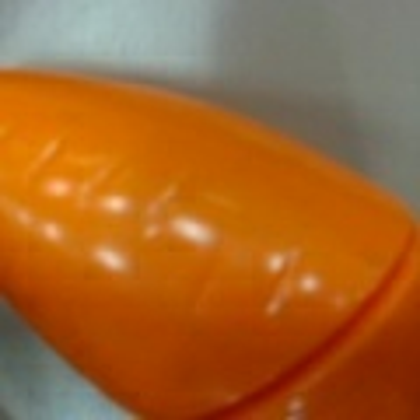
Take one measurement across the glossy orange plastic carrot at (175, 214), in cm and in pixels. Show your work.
Actual span ~ 2.7 cm
Endpoints: (94, 377), (224, 117)
Span in pixels = sqrt((224 - 94)**2 + (377 - 117)**2) = 291 px
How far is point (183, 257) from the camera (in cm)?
4.3
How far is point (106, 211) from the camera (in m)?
0.044
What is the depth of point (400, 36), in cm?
6.5
